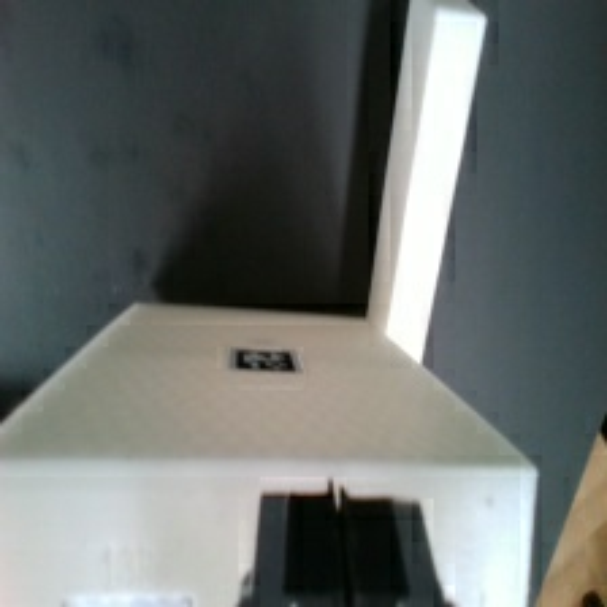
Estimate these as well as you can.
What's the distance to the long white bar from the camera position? 18.1 cm
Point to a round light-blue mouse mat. no round light-blue mouse mat visible
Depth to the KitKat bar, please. not in this picture
